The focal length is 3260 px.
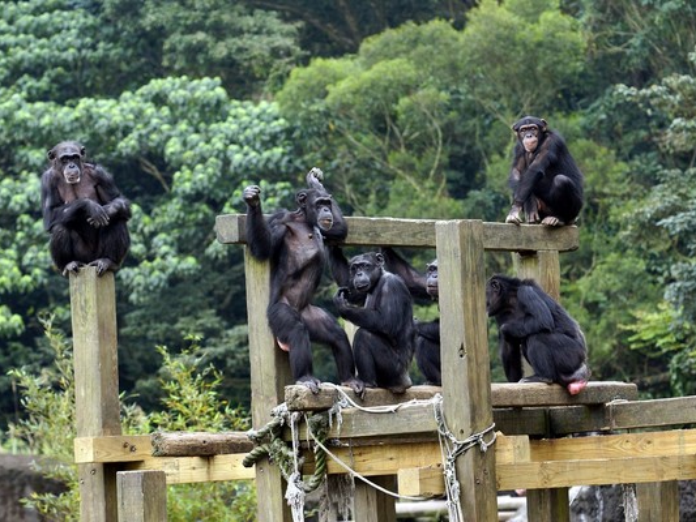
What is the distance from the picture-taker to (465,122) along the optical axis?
180ft

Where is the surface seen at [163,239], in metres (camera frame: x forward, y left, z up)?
(52.53, 2.96, 0.35)

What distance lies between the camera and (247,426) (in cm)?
3500

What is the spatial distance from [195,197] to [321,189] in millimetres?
34023

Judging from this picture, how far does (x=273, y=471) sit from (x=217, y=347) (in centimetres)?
3290

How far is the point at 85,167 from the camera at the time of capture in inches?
962

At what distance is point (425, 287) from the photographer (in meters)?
21.9

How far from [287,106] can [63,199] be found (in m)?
29.2

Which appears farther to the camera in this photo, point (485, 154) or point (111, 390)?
point (485, 154)

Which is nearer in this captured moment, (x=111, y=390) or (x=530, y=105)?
(x=111, y=390)

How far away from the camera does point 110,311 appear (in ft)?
72.7

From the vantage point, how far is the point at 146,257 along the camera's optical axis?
176 ft

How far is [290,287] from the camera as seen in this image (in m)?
19.5

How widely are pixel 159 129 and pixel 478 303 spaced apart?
36.0 metres

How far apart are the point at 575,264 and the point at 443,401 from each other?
110 ft

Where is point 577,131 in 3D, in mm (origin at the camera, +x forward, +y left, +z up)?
(52722, -3713, 2099)

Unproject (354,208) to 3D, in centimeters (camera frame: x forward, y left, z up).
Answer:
(5384, -11, 87)

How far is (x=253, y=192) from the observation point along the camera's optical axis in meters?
18.5

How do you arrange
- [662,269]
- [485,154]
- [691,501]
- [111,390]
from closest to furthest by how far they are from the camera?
[111,390]
[691,501]
[662,269]
[485,154]

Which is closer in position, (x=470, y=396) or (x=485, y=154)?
(x=470, y=396)

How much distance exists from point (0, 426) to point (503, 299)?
118 ft

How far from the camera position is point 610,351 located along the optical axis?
47910mm

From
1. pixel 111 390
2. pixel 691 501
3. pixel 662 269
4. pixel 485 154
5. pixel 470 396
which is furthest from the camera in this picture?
pixel 485 154
